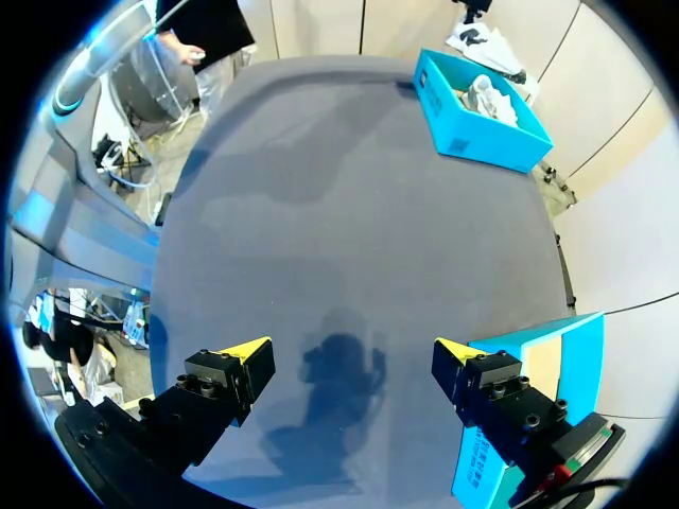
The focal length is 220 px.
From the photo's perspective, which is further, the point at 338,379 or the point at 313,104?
the point at 313,104

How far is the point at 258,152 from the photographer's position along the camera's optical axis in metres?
0.433

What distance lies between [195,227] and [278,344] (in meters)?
0.295

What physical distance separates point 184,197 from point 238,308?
12.13 inches

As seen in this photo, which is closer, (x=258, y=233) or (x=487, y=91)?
(x=258, y=233)

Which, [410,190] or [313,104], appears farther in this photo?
[313,104]

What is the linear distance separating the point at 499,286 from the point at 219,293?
527mm

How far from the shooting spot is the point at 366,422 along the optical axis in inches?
11.75

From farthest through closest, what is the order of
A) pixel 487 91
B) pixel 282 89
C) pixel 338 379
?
pixel 282 89, pixel 487 91, pixel 338 379

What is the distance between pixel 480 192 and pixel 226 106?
2.505 feet

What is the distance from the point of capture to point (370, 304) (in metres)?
0.354

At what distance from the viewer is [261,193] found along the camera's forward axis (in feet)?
1.318

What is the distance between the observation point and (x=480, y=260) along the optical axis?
38.4cm

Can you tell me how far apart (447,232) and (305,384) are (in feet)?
1.205

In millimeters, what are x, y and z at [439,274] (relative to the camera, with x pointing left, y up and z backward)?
(-150, -24, -373)

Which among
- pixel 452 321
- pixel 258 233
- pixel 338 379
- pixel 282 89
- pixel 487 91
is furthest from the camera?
pixel 282 89

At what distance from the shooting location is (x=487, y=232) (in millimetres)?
401

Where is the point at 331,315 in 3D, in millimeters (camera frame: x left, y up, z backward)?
(36, -87, -347)

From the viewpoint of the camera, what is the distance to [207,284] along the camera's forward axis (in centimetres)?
34.8

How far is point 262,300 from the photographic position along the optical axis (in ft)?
1.138

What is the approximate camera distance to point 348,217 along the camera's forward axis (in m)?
0.394

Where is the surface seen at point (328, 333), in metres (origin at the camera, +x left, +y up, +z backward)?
(0.041, -0.115, -0.339)

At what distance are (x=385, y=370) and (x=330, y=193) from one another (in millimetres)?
328
